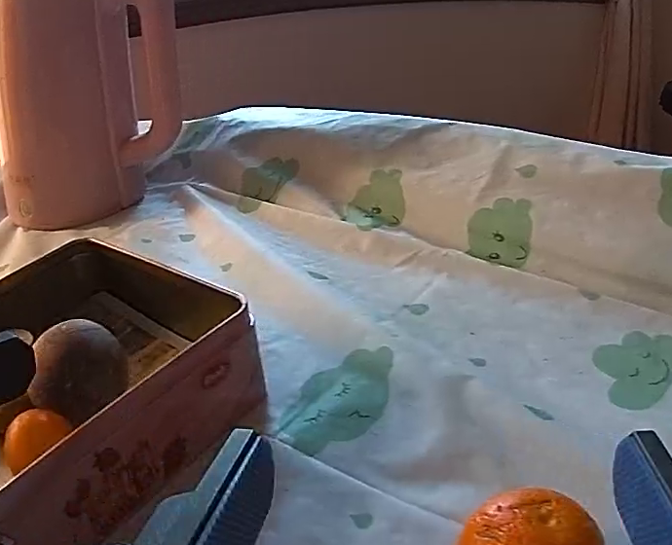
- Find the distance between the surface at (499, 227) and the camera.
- ~0.368 m
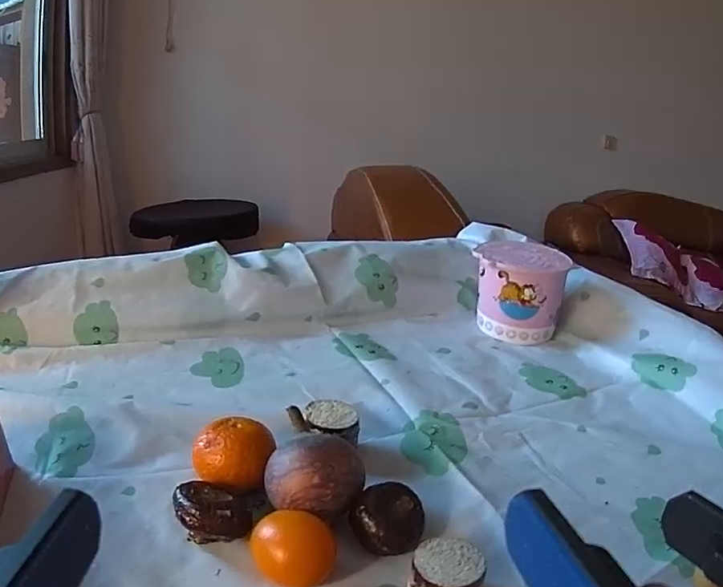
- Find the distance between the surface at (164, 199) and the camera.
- ~2.460 m
